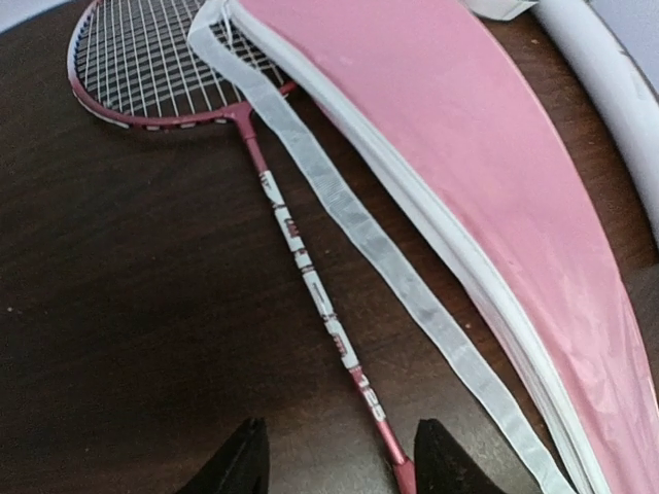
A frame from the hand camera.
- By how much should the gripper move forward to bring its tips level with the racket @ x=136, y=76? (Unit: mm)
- Roughly 152 mm.
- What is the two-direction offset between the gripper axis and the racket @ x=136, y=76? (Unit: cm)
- It's 13.7 cm to the left and 12.1 cm up in the gripper's frame.
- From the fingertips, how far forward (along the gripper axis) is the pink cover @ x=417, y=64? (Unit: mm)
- About 188 mm along the axis.
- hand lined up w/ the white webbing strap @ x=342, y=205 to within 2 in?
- Yes
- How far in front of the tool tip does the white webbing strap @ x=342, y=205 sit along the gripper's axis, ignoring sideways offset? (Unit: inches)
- Roughly 4.7 in ahead of the tips.
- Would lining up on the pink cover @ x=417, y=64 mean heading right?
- Yes
